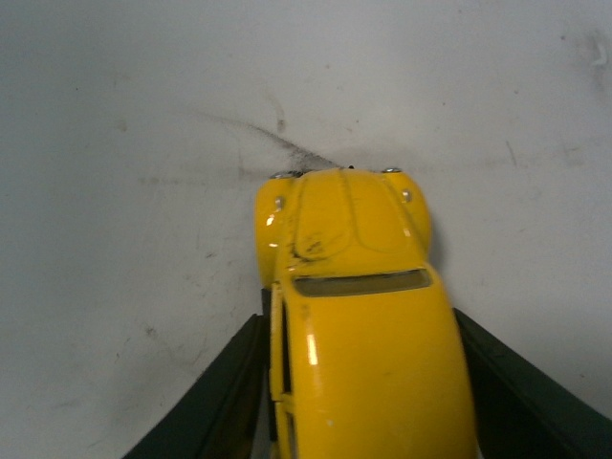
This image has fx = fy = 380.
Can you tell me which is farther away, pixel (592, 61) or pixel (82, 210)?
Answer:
Pixel (592, 61)
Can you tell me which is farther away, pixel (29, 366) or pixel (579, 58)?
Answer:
Pixel (579, 58)
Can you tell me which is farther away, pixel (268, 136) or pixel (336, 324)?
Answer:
Pixel (268, 136)
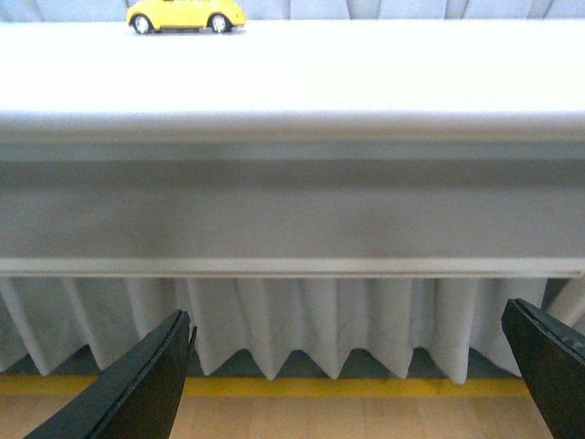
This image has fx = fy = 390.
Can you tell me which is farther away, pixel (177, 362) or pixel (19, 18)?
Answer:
Pixel (19, 18)
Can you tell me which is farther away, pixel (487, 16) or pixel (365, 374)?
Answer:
Pixel (365, 374)
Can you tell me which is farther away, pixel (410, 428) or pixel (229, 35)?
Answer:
Pixel (410, 428)
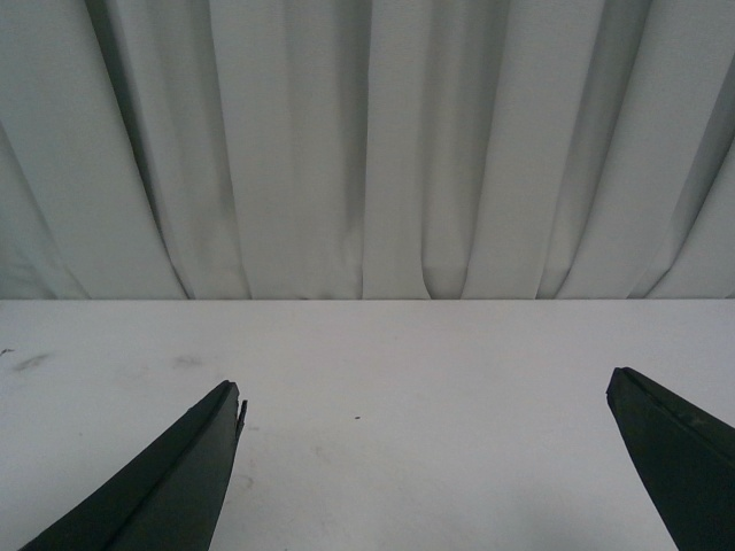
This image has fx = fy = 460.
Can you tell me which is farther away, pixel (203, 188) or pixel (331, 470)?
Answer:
Pixel (203, 188)
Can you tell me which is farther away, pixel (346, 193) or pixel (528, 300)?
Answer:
Pixel (528, 300)
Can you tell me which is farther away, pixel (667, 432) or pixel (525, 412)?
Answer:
Pixel (525, 412)
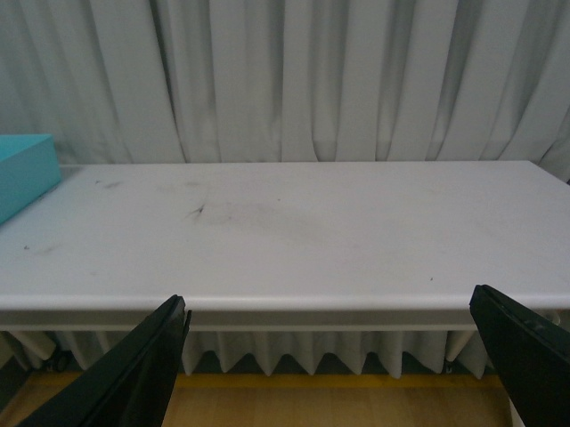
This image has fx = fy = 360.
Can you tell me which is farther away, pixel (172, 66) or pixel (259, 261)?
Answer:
Pixel (172, 66)
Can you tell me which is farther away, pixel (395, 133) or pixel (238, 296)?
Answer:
Pixel (395, 133)
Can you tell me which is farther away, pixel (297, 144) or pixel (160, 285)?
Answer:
Pixel (297, 144)
